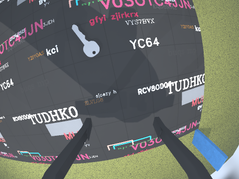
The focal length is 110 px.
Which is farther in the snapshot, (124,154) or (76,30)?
(124,154)

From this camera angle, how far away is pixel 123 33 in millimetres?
124

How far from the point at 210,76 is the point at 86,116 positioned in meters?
1.350

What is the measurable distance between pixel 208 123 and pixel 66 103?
5.750 ft

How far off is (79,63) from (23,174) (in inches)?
100.24

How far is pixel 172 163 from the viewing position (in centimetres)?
130.0

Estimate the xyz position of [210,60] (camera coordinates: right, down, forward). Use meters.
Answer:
(0.992, -0.309, 0.902)

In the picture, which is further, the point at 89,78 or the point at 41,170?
the point at 41,170

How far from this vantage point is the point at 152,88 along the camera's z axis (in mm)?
150

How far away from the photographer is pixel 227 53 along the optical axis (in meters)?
0.917

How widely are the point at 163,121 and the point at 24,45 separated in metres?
0.242

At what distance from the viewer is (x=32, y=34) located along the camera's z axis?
105 millimetres

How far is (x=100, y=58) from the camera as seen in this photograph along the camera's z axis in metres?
0.130

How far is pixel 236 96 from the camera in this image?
1.191 meters

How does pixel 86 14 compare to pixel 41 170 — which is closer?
pixel 86 14

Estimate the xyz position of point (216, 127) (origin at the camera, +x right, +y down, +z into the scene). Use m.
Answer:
(1.584, 0.607, 1.256)

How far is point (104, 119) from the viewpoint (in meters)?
0.153
